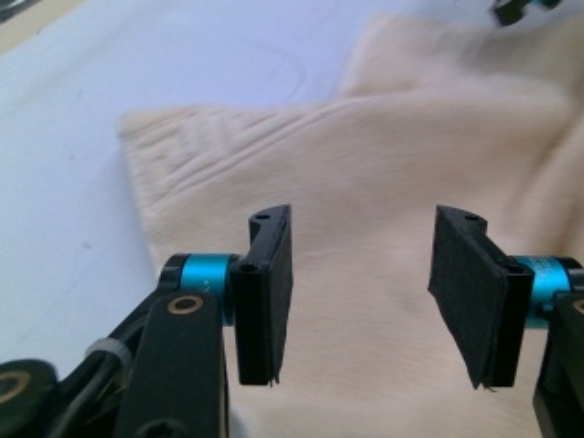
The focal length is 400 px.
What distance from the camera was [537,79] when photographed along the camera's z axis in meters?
0.250

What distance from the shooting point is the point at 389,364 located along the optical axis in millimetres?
173

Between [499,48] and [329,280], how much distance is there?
215mm

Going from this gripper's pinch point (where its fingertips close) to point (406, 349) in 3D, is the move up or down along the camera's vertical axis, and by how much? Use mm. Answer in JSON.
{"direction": "down", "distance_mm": 52}

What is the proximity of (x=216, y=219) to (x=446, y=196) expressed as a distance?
0.414 ft

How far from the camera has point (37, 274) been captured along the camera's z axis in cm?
21.9

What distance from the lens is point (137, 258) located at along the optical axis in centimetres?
21.7

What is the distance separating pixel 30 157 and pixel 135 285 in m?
0.127

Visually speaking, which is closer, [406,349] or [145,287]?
[406,349]

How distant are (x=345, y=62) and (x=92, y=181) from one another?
7.33 inches

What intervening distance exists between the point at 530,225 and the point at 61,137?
11.50 inches

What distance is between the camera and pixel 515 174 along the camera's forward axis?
21.5 centimetres

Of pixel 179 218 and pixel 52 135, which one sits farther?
pixel 52 135

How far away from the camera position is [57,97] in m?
0.294

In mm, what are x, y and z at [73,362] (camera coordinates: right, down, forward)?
(-101, 67, 192)

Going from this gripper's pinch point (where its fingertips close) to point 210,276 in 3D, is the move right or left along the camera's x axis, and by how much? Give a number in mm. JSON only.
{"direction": "left", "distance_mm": 35}

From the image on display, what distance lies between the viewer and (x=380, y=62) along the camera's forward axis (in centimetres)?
27.6

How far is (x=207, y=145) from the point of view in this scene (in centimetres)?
23.4

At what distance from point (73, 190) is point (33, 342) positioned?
9.0 cm

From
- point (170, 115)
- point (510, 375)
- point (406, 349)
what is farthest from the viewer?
point (170, 115)

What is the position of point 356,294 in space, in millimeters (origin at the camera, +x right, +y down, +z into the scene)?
(32, 37, 191)

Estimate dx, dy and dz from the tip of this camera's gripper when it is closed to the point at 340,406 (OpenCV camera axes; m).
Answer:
(0.002, 0.072, 0.054)

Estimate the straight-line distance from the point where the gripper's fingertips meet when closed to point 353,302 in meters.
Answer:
0.085

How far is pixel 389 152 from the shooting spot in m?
0.215

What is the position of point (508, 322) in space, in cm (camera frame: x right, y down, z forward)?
(4.1, 1.9, 7.1)

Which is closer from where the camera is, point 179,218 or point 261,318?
point 261,318

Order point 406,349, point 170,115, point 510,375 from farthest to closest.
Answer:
point 170,115 > point 406,349 > point 510,375
